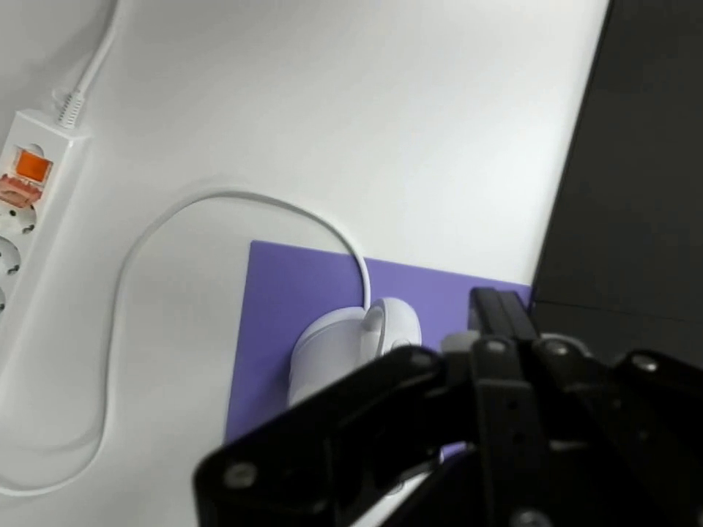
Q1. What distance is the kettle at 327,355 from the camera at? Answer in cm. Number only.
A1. 47.5

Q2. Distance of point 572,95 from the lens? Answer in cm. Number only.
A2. 49.4

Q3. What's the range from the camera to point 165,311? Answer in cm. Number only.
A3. 55.1

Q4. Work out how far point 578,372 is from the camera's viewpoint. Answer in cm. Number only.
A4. 11.3

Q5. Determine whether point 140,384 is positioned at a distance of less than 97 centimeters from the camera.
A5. yes

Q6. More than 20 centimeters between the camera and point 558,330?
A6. yes

